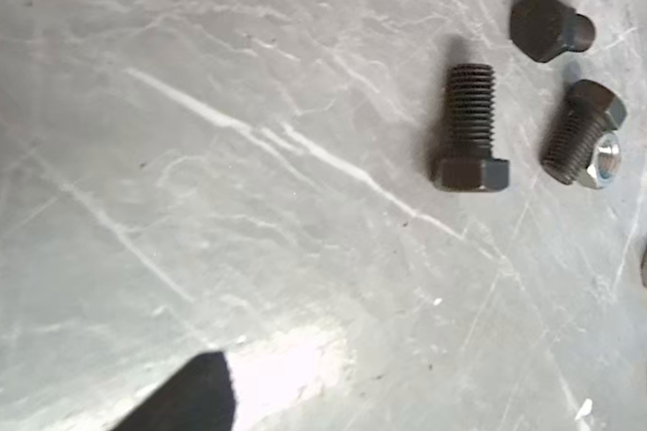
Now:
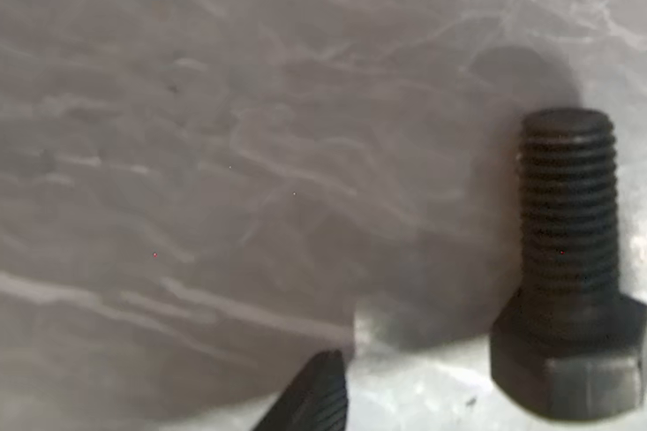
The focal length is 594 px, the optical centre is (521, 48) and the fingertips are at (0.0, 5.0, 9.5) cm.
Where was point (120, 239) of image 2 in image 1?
[270, 95]
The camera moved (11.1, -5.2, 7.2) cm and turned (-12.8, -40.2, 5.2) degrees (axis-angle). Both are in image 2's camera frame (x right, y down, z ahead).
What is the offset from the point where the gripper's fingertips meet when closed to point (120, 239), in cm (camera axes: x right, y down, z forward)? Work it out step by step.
Same point in image 1: (270, 95)
Lens distortion: small
Corrected for the turn = (270, 95) rotated by (12.8, 40.2, -5.2) degrees = (706, -41)
Parallax in x = 706 - 120 = 586 px
Pixels from centre = 706 - 521 = 185 px
Depth = (focal length · move right - pixels from centre · move ahead) / parallax = (594 · 11.1 - 185 · 7.2) / 586 = (6593.4 - 1332) / 586 = 5261.4 / 586 = 9.0 cm
Right of the camera ≈ -6.1 cm
Down from the camera ≈ 2.7 cm
From the fingertips = (right, down, depth) - fingertips = (-6.1, 2.7, 9.0) - (0.0, 5.0, 9.5) = (-6.1, -2.3, -0.5) cm
Would the fingertips close on that exact spot? no
